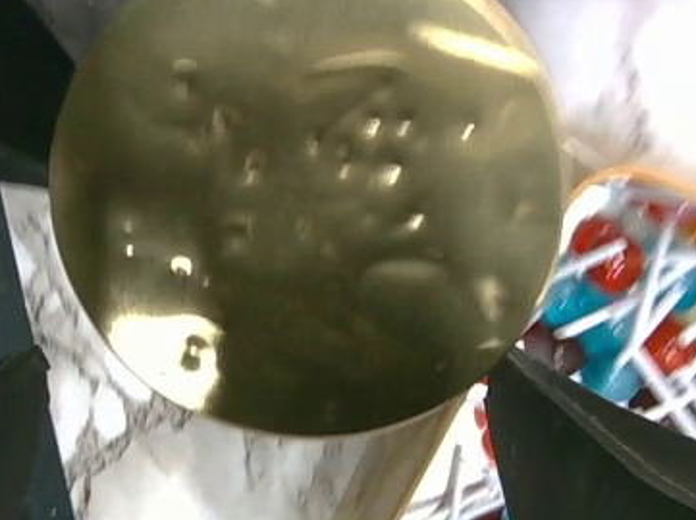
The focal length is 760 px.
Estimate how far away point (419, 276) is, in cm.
12.1
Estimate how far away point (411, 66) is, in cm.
11.1
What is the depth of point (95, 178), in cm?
12.2
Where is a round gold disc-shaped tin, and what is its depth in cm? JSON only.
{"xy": [309, 191], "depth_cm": 11.9}
